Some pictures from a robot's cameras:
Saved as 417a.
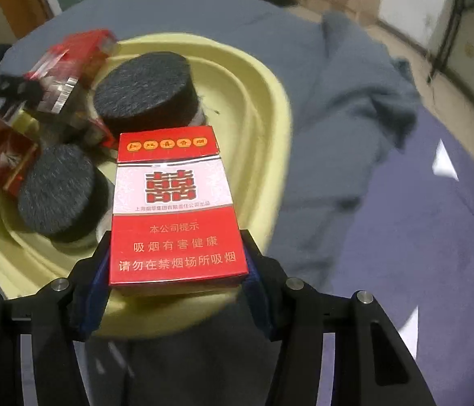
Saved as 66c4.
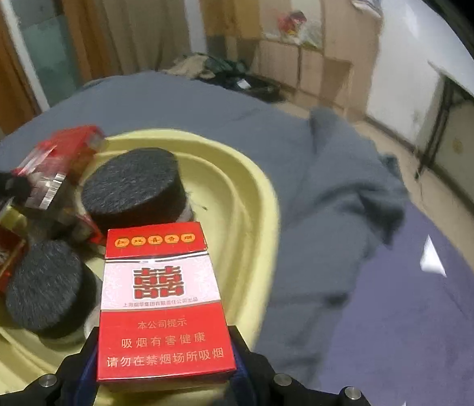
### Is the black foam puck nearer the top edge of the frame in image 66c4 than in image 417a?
no

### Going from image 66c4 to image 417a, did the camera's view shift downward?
yes

